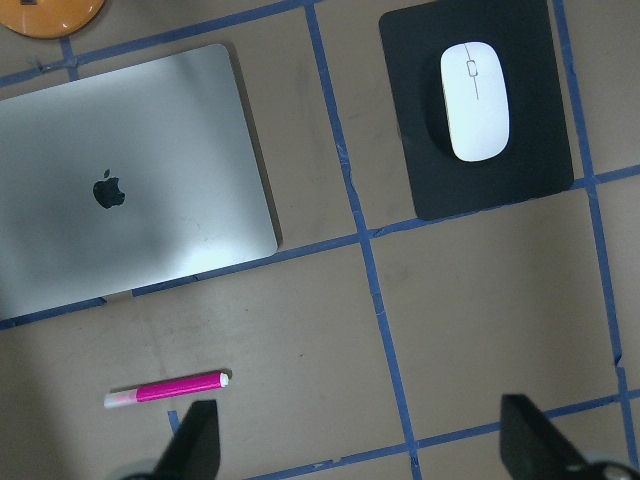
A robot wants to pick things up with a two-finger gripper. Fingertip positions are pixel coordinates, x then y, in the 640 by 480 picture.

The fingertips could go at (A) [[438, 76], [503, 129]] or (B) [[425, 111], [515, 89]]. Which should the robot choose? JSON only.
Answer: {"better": "B", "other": "too_narrow"}

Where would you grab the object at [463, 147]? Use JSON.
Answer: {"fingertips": [[430, 112], [511, 94]]}

